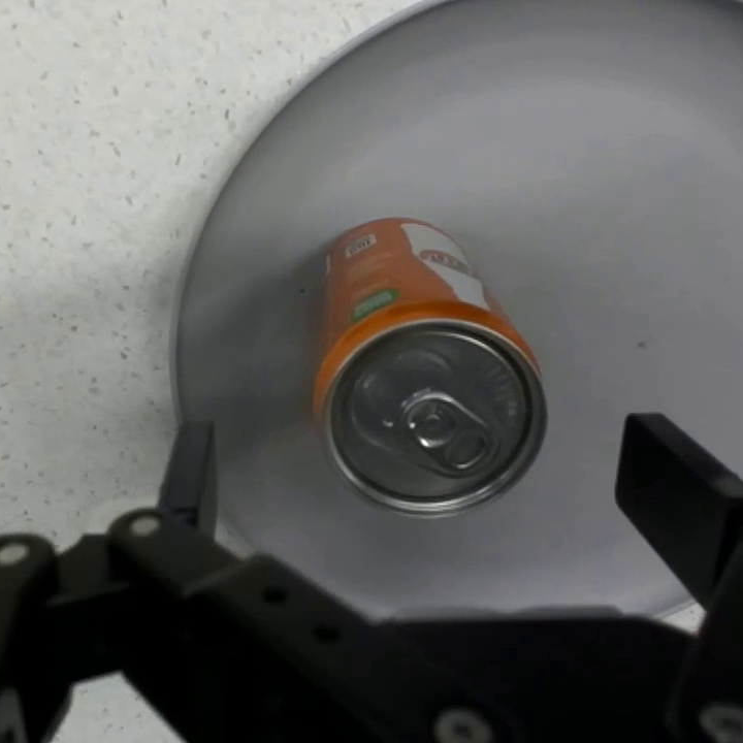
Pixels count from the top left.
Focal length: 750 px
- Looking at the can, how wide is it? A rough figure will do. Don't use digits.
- five centimetres
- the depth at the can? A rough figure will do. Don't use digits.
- eighteen centimetres
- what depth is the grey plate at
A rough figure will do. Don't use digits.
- twenty-five centimetres
